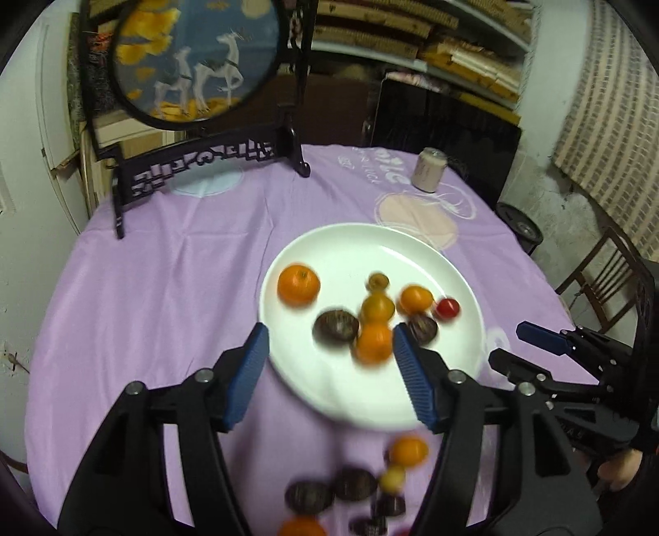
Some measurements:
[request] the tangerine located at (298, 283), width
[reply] About 4.4 centimeters across.
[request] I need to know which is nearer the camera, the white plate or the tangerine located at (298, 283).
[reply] Pretty sure it's the white plate.
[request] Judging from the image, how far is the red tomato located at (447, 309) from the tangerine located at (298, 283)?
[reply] Around 17.1 centimeters, point to point.
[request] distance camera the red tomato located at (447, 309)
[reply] Around 26.7 centimeters.
